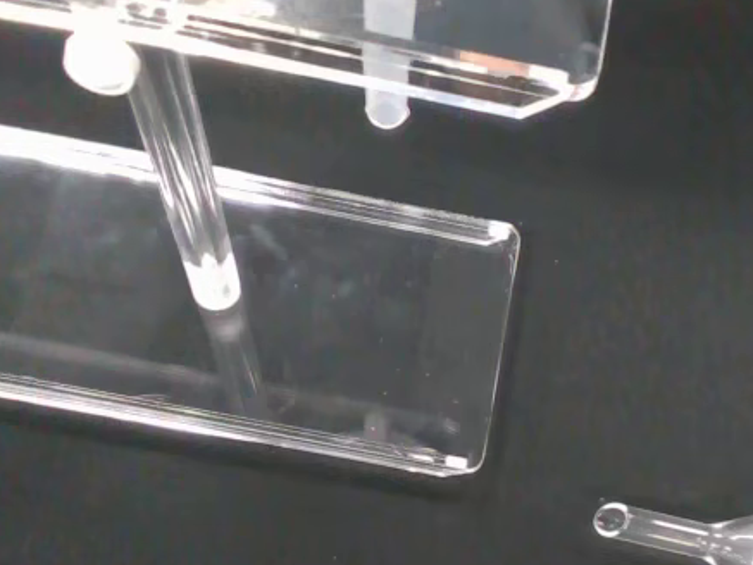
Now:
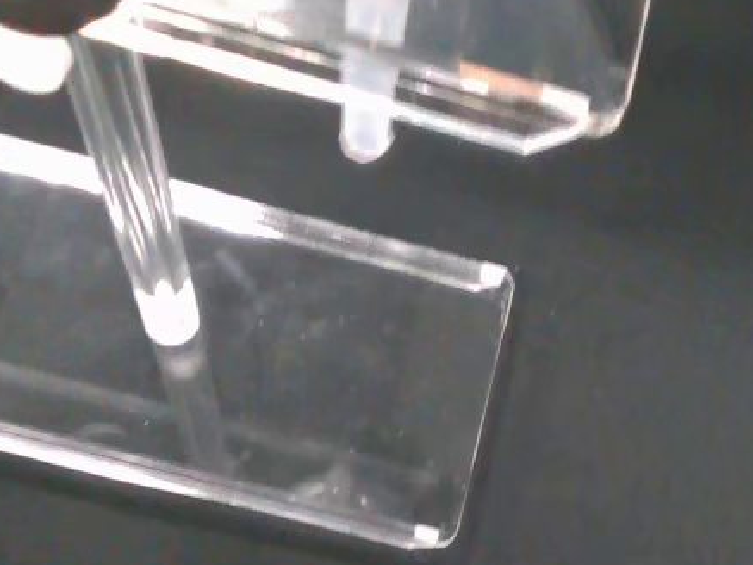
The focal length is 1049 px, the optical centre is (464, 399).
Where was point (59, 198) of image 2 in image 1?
[107, 187]
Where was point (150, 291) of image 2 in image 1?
[197, 263]
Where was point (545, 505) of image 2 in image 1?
[560, 431]
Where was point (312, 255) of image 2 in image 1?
[336, 223]
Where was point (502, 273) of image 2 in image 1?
[508, 228]
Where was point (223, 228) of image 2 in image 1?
[254, 204]
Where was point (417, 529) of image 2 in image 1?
[448, 458]
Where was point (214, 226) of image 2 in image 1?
[247, 203]
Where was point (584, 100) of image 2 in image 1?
[564, 73]
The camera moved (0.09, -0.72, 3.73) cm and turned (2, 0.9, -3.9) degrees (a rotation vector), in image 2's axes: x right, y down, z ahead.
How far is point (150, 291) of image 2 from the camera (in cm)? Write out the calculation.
Match in image 1: (197, 263)
Lens distortion: small
Without the rotation = (197, 263) rotated by (-2, -0.9, 3.9) degrees = (189, 281)
Disparity in x = 189 - 150 = 39 px
Pixels from centre = 189 - 464 = -275 px
Depth = (focal length × move right - pixels from centre × move ahead) / disparity = (1049 × 0.09 - (-275) × 3.73) / 39 = (94.41 - (-1025.75)) / 39 = 1120.16 / 39 = 28.7 cm
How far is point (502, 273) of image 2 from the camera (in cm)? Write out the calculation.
Match in image 1: (508, 228)
Lens distortion: small
Without the rotation = (508, 228) rotated by (-2, -0.9, 3.9) degrees = (502, 268)
Disparity in y = 268 - 273 = -5 px, too small to triangulate
Estimated depth ≈ 34.9 cm
